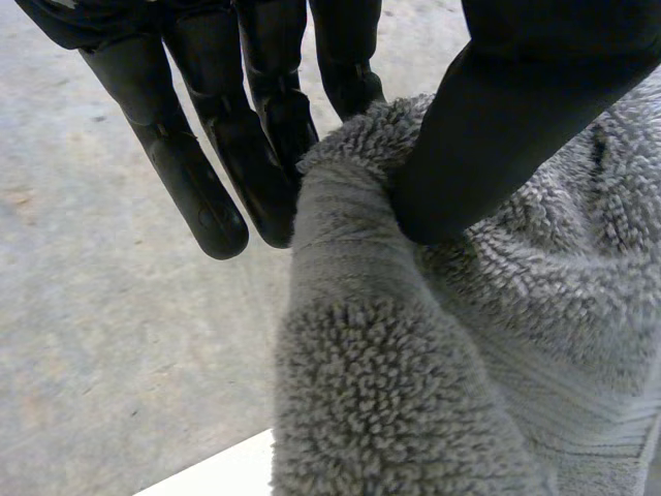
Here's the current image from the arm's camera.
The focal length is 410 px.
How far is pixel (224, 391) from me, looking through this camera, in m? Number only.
0.577
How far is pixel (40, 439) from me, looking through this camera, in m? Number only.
0.488
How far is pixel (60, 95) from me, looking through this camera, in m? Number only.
0.495
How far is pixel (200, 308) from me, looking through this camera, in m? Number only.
0.565
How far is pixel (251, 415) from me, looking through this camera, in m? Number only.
0.593
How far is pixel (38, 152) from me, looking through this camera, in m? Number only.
0.486
